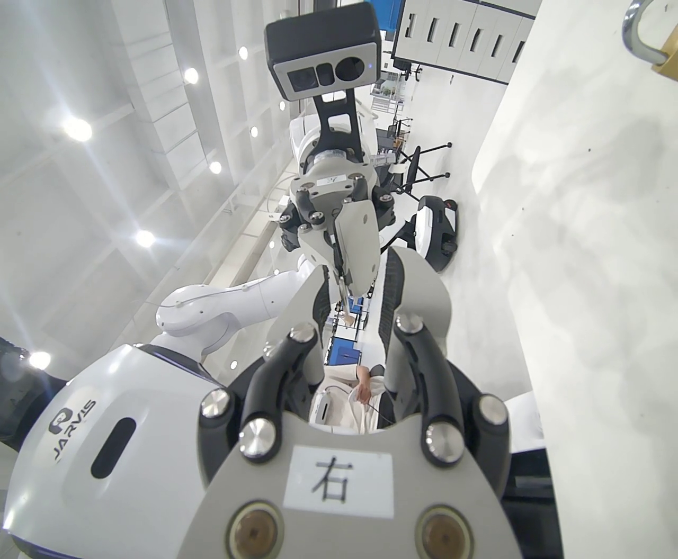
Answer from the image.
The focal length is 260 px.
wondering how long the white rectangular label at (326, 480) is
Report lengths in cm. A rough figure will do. approximately 2cm
